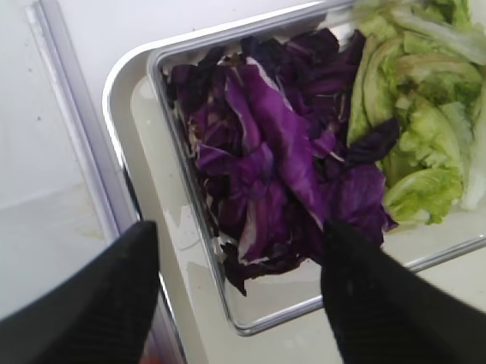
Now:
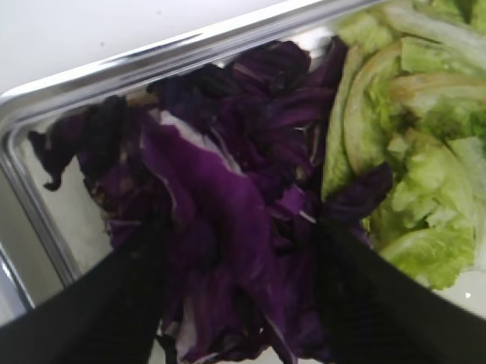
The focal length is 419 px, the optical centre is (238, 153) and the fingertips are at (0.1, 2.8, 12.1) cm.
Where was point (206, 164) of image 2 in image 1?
[271, 97]
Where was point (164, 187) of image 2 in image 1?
[238, 120]
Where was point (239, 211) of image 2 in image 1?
[292, 136]
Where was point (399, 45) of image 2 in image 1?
[402, 36]
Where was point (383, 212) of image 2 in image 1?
[392, 161]
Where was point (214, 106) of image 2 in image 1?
[277, 63]
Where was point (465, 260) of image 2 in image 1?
[454, 193]
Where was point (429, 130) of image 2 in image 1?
[425, 97]
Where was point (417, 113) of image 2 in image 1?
[416, 81]
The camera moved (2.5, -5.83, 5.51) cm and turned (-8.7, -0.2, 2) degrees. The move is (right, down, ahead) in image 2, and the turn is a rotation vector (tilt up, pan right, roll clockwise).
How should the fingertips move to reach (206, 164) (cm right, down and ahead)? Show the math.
In image 1: (271, 97)
Lens distortion: small
Without the rotation = (271, 97) rotated by (8.7, 0.2, -2) degrees = (270, 29)
Parallax in y = 29 - 164 = -135 px
Pixels from centre = 29 - 153 = -124 px
Depth = (focal length * move down - pixels from centre * move ahead) / parallax = (419 * (-5.83) - (-124) * 5.51) / (-135) = (-2442.77 - (-683.24)) / (-135) = -1759.53 / (-135) = 13.0 cm
Right of the camera = (x - centre x) * depth / focal length = (206 - 238) * 13.0 / 419 = -1.0 cm
Down from the camera = (y - centre y) * depth / focal length = (164 - 153) * 13.0 / 419 = 0.3 cm
Offset = (right, down, depth) - fingertips = (-1.0, 0.3, 13.0) - (0.1, 2.8, 12.1) = (-1.1, -2.5, 0.9) cm
Between the fingers? no
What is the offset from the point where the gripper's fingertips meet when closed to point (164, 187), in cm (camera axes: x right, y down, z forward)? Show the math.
In image 1: (238, 120)
Lens distortion: small
Without the rotation = (238, 120) rotated by (8.7, 0.2, -2) degrees = (237, 55)
Parallax in y = 55 - 187 = -132 px
Pixels from centre = 55 - 153 = -98 px
Depth = (focal length * move down - pixels from centre * move ahead) / parallax = (419 * (-5.83) - (-98) * 5.51) / (-132) = (-2442.77 - (-539.98)) / (-132) = -1902.79 / (-132) = 14.4 cm
Right of the camera = (x - centre x) * depth / focal length = (164 - 238) * 14.4 / 419 = -2.5 cm
Down from the camera = (y - centre y) * depth / focal length = (187 - 153) * 14.4 / 419 = 1.2 cm
Offset = (right, down, depth) - fingertips = (-2.5, 1.2, 14.4) - (0.1, 2.8, 12.1) = (-2.6, -1.6, 2.3) cm
Between the fingers? no
